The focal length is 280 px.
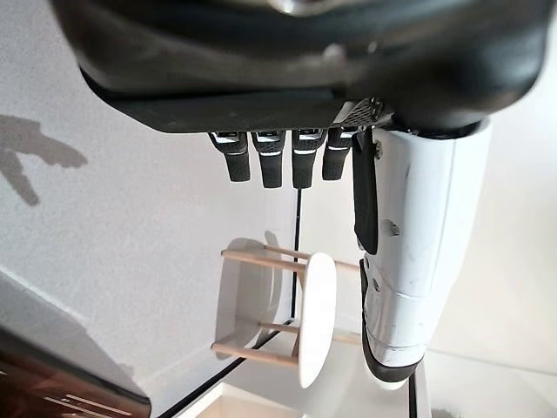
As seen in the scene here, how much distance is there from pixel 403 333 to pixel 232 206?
998 millimetres

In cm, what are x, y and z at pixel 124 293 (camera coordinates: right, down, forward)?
(-39.7, 20.9, 69.3)

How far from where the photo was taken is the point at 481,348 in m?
1.236

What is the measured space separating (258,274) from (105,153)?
0.803 m

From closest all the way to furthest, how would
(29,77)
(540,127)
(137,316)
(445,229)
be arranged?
(445,229)
(29,77)
(137,316)
(540,127)

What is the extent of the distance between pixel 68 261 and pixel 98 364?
0.260 metres

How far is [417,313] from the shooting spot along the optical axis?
0.268 ft

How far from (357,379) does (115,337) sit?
0.811 meters

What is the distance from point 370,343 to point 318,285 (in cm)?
87.7

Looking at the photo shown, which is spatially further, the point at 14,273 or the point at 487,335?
the point at 487,335

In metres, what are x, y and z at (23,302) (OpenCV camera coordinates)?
(-0.483, 0.173, 0.518)

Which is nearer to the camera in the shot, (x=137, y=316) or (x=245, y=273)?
(x=137, y=316)

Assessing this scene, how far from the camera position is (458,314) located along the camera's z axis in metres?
1.272

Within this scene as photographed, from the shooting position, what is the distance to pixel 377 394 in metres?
0.951

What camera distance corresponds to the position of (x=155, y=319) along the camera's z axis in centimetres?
78.4

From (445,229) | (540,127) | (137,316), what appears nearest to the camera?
(445,229)

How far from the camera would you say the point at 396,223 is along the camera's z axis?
0.232 feet

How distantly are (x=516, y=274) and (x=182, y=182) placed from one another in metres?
1.368

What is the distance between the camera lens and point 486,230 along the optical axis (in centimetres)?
122.8

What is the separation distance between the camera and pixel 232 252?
3.359 ft

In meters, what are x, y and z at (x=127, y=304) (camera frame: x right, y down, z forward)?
(-0.396, 0.241, 0.705)

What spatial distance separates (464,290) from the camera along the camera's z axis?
126.3cm
